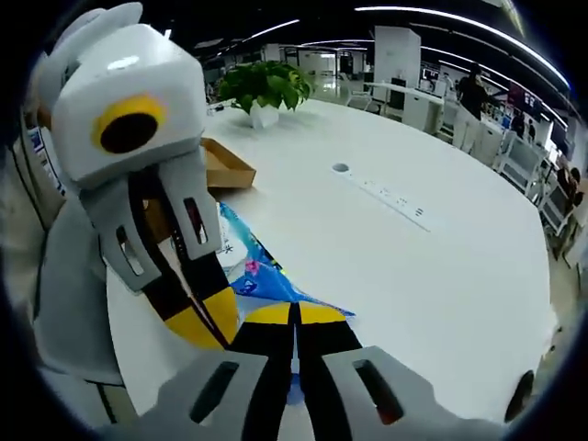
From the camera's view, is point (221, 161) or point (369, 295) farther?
point (221, 161)

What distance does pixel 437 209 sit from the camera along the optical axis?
0.328 m

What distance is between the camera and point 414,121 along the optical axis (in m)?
2.243

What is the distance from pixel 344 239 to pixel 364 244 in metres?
0.032

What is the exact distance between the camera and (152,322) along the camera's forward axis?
200 mm

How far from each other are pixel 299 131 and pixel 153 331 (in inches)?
27.32

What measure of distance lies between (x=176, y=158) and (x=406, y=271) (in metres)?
0.300

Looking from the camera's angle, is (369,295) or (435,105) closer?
(369,295)

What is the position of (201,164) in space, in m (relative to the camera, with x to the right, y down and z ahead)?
(-0.053, -0.030, 0.099)

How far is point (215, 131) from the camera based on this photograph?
763mm

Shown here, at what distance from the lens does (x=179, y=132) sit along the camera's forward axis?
0.217 feet

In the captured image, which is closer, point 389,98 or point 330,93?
point 389,98

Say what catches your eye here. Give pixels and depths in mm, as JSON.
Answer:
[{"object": "box", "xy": [223, 163], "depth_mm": 485}, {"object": "power strip", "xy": [393, 200], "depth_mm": 355}, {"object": "plant", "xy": [265, 87], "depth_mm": 567}]

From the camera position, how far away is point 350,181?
41.0 centimetres

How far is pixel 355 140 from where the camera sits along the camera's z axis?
57.6cm

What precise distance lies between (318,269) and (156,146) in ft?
0.801

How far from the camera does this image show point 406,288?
0.226m

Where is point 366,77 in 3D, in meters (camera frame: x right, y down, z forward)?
(2.036, -4.006, 4.224)
